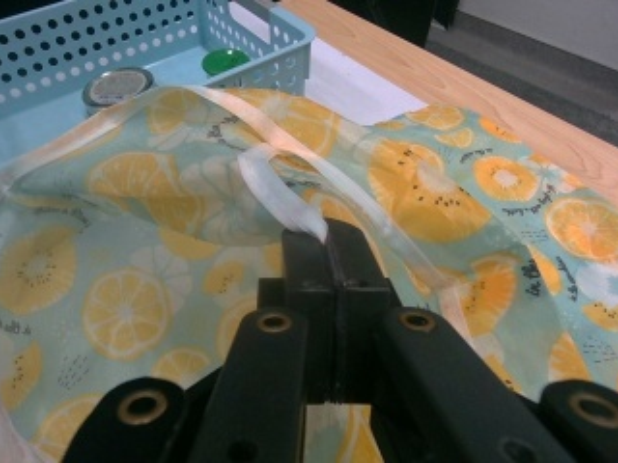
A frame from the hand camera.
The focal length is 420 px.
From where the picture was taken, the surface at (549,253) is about 28 cm away.
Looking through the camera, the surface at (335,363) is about 8 cm away.
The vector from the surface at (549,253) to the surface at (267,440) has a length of 28 cm.
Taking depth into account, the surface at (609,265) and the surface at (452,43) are 165 cm apart.
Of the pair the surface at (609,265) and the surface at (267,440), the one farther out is the surface at (609,265).
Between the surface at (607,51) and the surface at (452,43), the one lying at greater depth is the surface at (452,43).
